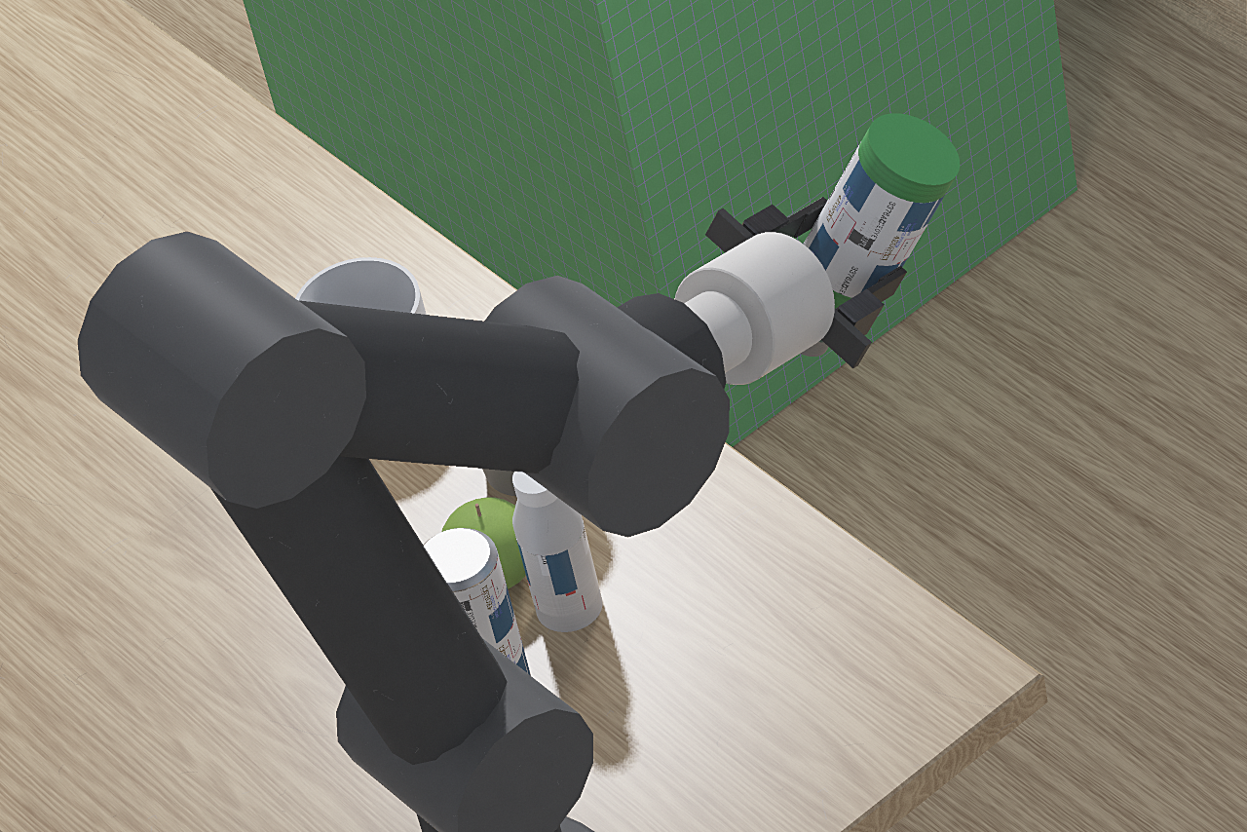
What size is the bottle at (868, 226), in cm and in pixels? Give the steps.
True size ~ 11.3 cm
Edges: (833, 289), (928, 123)
Size in the image = sqrt((928 - 833)**2 + (289 - 123)**2) = 191 px
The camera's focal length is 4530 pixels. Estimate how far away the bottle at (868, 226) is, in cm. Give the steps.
Distance from the camera = focal length * true size / size in the image = 4530 * 11.3 / 191 = 268.0 cm
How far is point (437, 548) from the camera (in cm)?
283.4
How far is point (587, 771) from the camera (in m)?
2.654
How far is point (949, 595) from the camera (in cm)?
396.3
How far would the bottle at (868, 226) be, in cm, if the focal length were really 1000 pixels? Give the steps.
Distance from the camera = focal length * true size / size in the image = 1000 * 11.3 / 191 = 59.2 cm
